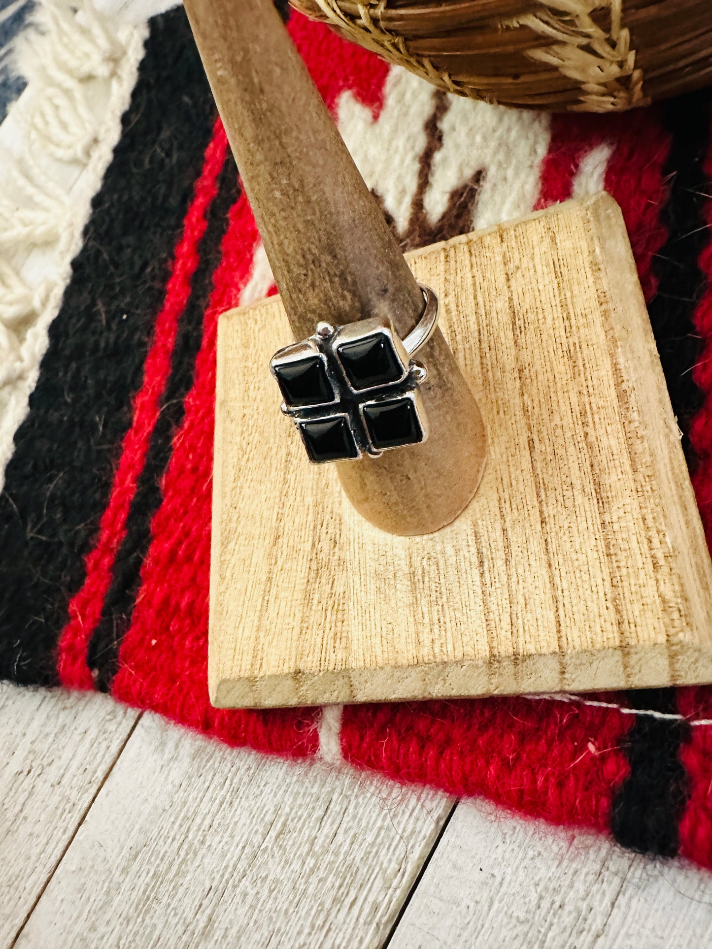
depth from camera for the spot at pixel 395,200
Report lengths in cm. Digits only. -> 29.0
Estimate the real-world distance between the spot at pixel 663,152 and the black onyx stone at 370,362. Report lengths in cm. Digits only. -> 10.2
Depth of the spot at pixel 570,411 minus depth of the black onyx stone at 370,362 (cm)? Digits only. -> 3.2
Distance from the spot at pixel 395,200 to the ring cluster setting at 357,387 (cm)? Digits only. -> 11.3
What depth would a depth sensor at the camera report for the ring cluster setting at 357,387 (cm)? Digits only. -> 18.9
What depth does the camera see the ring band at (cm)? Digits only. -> 19.6
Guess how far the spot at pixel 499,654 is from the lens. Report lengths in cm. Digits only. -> 20.5
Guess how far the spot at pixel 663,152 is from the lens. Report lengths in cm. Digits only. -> 25.1
